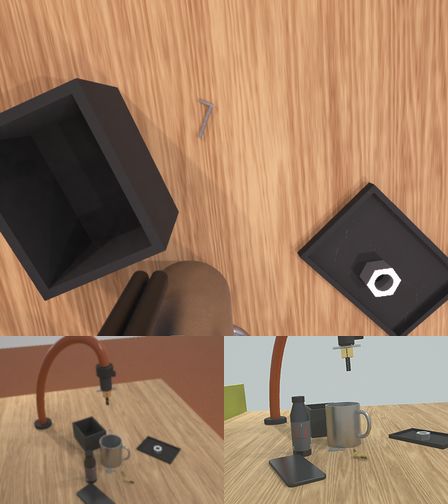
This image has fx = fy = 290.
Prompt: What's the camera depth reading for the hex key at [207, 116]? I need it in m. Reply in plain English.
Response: The camera is separated from the hex key at [207, 116] by 0.284 m.

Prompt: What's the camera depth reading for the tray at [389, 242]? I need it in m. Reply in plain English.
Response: The tray at [389, 242] sits 0.318 m from the camera.

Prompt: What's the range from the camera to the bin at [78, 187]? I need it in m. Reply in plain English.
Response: The bin at [78, 187] has a depth from the camera of 0.295 m.

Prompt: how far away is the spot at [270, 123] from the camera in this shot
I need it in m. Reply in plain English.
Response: The camera's distance to the spot at [270, 123] comes out to 0.291 m.

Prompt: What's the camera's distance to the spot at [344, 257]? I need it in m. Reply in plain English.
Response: Measured from the camera, the spot at [344, 257] is 0.320 m away.

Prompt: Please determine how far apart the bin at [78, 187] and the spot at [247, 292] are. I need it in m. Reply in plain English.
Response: In the real scene, the bin at [78, 187] and the spot at [247, 292] are separated by 0.216 m, point to point.

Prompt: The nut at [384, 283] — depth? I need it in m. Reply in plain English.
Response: Measured from the camera, the nut at [384, 283] is 0.320 m away.

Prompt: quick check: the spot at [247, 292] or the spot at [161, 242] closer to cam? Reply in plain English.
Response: Of the spot at [247, 292] and the spot at [161, 242], the shallower in depth is the spot at [161, 242].

